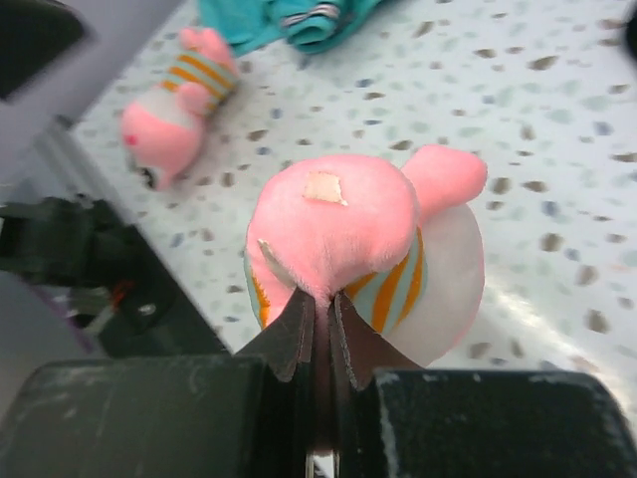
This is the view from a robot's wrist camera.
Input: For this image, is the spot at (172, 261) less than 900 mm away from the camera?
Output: Yes
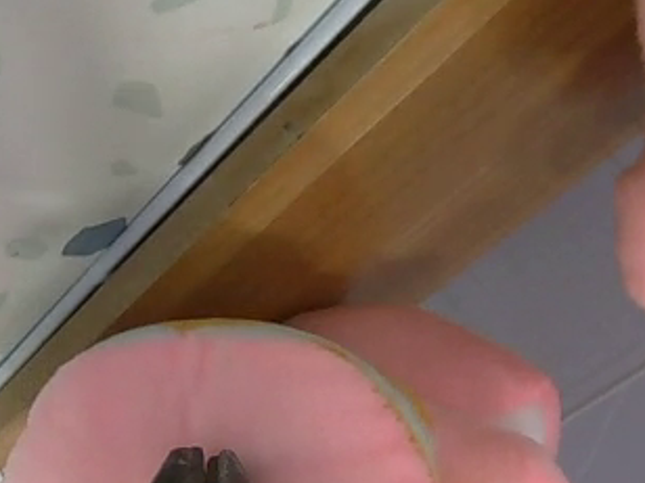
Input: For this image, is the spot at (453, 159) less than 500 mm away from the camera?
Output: Yes
